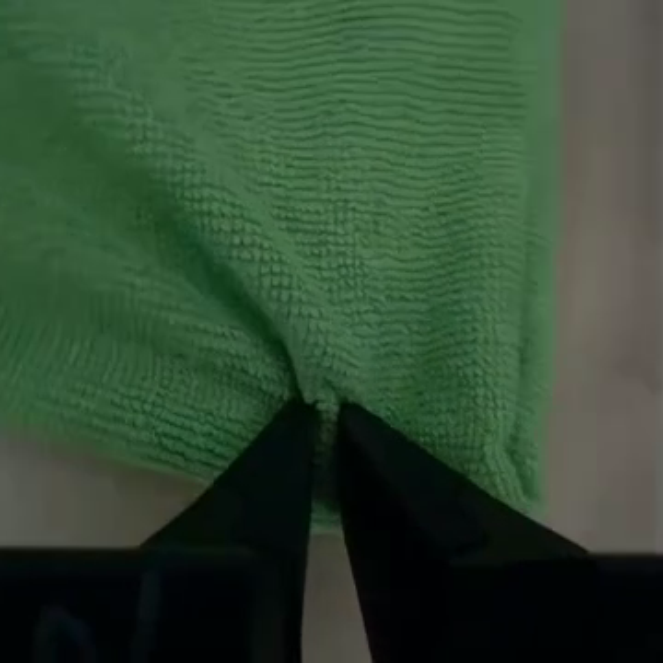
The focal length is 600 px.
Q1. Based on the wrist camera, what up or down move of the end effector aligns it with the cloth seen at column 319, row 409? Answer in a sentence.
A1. Shift 0.7 cm up to line up.

